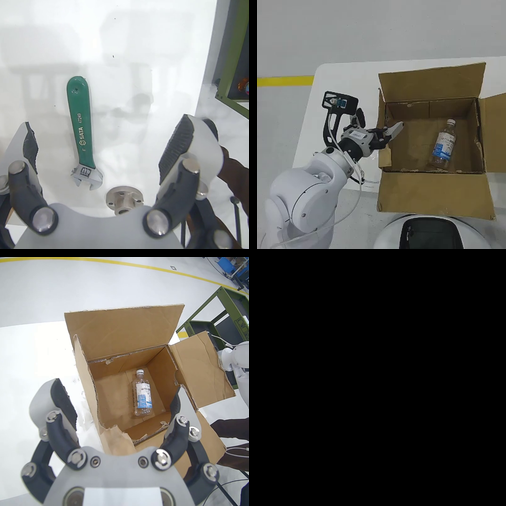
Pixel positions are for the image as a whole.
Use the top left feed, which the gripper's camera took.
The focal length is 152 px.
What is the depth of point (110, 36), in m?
0.121
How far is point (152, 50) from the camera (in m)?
0.123
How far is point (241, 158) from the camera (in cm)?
92.0
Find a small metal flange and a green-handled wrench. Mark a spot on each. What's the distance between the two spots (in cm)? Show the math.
Small metal flange: at (124, 201), depth ≈ 20.8 cm
Green-handled wrench: at (80, 126), depth ≈ 16.0 cm
Offset across the image ≈ 12.0 cm
Depth offset = 20.8 − 16.0 = 4.8 cm
Total distance = √(offset across the image² + depth offset²) = √(12.0² + 4.8²) = 12.9 cm
